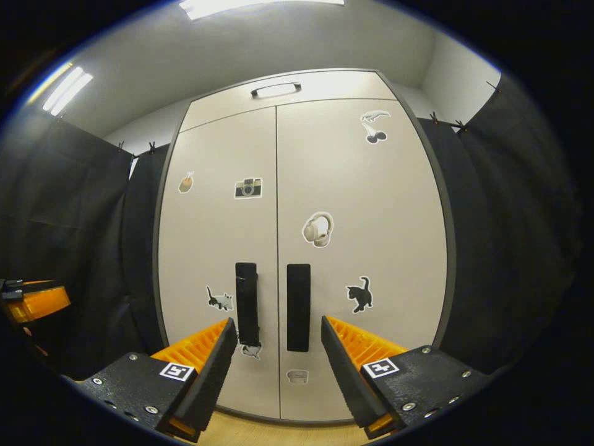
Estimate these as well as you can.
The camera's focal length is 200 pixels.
Question: Can the camera see the beige double-door shoe cabinet right now? Write 1 for yes and 0 for no.
Answer: 1

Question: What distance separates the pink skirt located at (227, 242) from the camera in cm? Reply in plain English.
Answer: I don't see a pink skirt.

Question: Is the black handle located at (276, 88) more in the foreground than pixel (120, 216)? Write 1 for yes and 0 for no.
Answer: 1

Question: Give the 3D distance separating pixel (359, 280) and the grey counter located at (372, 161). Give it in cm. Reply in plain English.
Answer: I don't see any grey counter in this image.

